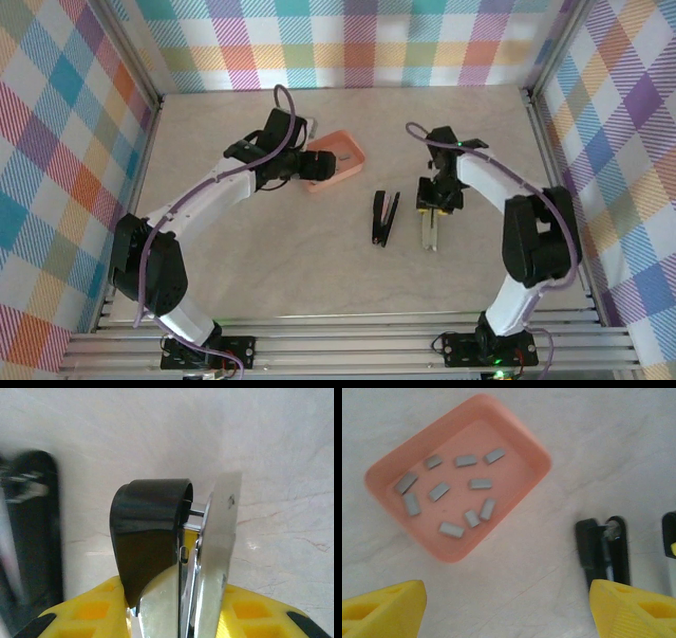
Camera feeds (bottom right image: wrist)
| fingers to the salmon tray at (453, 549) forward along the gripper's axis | 13.4 cm |
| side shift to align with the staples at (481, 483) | 3.2 cm left |
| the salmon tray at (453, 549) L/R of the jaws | Left |
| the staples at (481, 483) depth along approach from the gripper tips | 18.5 cm |
